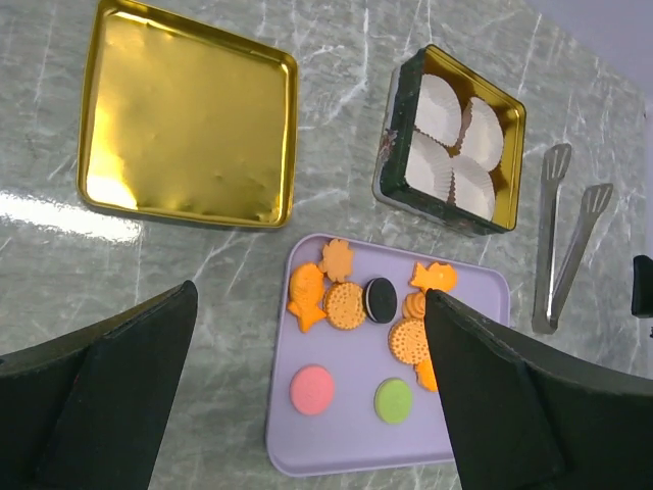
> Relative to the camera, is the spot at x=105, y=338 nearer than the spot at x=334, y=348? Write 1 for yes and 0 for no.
1
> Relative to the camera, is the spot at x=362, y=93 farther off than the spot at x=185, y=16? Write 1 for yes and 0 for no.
1
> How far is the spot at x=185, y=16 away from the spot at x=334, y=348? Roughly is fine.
Looks like 13 inches.
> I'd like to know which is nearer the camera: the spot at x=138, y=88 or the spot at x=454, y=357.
The spot at x=454, y=357.
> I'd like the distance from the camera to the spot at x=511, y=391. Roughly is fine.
Approximately 3 inches.
